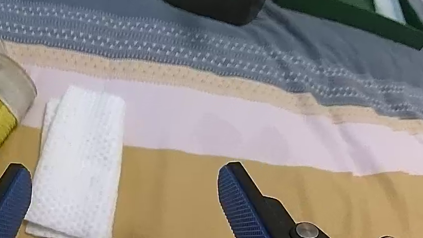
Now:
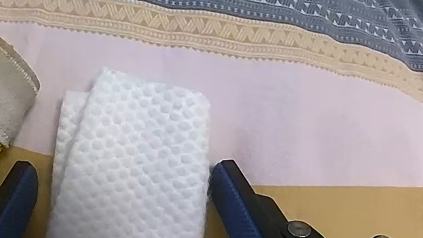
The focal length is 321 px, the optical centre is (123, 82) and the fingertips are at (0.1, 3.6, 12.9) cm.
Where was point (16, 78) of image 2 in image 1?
[25, 86]
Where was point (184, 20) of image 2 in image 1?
[118, 64]
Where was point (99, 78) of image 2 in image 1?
[67, 91]
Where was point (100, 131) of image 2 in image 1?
[67, 116]
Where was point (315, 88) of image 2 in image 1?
[196, 99]
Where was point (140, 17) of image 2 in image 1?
[93, 63]
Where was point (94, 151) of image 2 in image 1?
[63, 126]
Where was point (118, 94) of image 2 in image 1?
[77, 98]
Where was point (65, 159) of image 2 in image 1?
[47, 130]
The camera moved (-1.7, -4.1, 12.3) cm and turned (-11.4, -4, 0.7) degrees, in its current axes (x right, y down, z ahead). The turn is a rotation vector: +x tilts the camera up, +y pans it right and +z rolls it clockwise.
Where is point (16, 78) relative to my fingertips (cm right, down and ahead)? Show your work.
Same point in image 1: (25, 86)
Lens distortion: small
Without the rotation = (25, 86) rotated by (11.4, 4, -0.7) degrees = (47, 23)
Disparity in y = 23 − 78 = -55 px
Pixels from centre = 23 − 82 = -59 px
Depth = (focal length × move down − pixels from centre × move ahead) / disparity = (321 × (-4.1) − (-59) × 12.3) / (-55) = (-1316.1 − (-725.7)) / (-55) = -590.4 / (-55) = 10.7 cm
Right of the camera = (x − centre x) × depth / focal length = (16 − 123) × 10.7 / 321 = -3.6 cm
Down from the camera = (y − centre y) × depth / focal length = (78 − 82) × 10.7 / 321 = -0.1 cm
Offset = (right, down, depth) − fingertips = (-3.6, -0.1, 10.7) − (0.1, 3.6, 12.9) = (-3.7, -3.7, -2.2) cm
Between the fingers? no
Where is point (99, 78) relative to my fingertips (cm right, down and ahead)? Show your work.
Same point in image 1: (67, 91)
Lens distortion: small
Without the rotation = (67, 91) rotated by (11.4, 4, -0.7) degrees = (89, 27)
Disparity in y = 27 − 78 = -51 px
Pixels from centre = 27 − 82 = -55 px
Depth = (focal length × move down − pixels from centre × move ahead) / disparity = (321 × (-4.1) − (-55) × 12.3) / (-51) = (-1316.1 − (-676.5)) / (-51) = -639.6 / (-51) = 12.5 cm
Right of the camera = (x − centre x) × depth / focal length = (99 − 123) × 12.5 / 321 = -0.9 cm
Down from the camera = (y − centre y) × depth / focal length = (78 − 82) × 12.5 / 321 = -0.2 cm
Offset = (right, down, depth) − fingertips = (-0.9, -0.2, 12.5) − (0.1, 3.6, 12.9) = (-1.0, -3.8, -0.4) cm
Between the fingers? no
